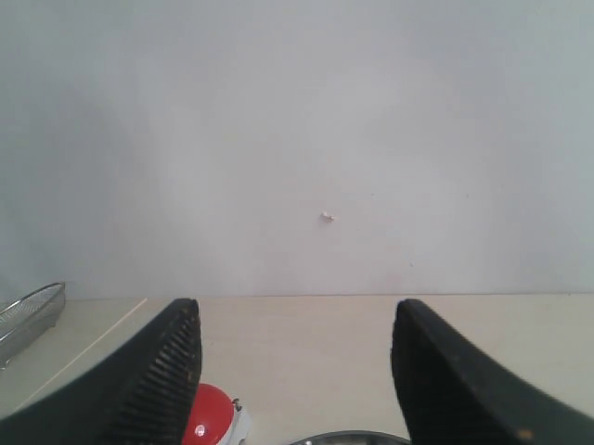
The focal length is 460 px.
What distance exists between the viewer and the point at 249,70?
0.487 m

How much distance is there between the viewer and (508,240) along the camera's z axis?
1.562 ft

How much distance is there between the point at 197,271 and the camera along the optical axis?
653 mm

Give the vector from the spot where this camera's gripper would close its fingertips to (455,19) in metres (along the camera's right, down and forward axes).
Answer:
(0.137, -0.192, 0.280)

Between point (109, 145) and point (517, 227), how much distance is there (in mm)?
496

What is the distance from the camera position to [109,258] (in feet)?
2.305

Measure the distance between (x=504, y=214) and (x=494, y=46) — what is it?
166 mm

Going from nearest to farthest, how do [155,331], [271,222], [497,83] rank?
[155,331] → [497,83] → [271,222]

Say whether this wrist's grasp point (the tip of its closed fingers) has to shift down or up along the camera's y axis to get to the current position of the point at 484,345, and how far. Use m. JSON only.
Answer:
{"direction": "down", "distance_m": 0.100}

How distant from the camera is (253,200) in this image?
0.563 meters

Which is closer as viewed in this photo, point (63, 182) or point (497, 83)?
point (497, 83)

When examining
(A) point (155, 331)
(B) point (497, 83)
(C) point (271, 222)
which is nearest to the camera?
(A) point (155, 331)

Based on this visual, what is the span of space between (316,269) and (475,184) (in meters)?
0.220

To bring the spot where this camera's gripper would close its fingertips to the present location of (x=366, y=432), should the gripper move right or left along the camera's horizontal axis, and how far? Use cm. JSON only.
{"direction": "right", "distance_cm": 5.5}

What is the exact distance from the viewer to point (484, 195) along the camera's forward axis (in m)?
0.463

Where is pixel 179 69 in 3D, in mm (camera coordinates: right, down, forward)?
(-130, -149, 513)

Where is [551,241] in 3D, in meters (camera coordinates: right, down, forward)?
(0.254, 0.039, 0.459)

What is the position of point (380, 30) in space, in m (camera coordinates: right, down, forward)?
(0.079, -0.159, 0.424)

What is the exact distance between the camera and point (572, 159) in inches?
16.48

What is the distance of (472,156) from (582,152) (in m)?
0.091

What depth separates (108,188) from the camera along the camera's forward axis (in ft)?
2.085

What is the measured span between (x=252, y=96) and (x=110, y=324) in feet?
1.348

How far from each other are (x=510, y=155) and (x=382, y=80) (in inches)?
5.51

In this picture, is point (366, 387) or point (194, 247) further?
point (194, 247)

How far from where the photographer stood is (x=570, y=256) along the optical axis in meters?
0.457

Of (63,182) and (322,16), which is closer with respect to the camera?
(322,16)

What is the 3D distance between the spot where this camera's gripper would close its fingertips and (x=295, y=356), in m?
0.413
